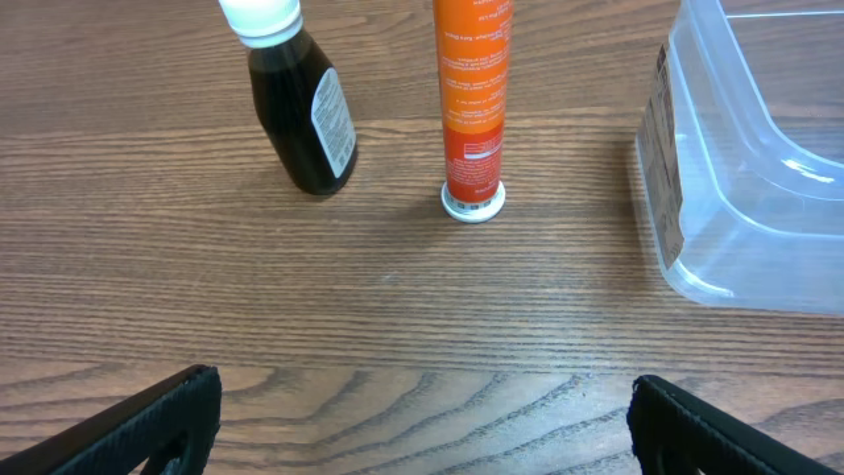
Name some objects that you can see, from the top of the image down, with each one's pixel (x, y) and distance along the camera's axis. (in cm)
orange tube: [472, 36]; 14.1 cm
dark bottle with white cap: [300, 100]; 19.6 cm
clear plastic container: [716, 264]; 17.1 cm

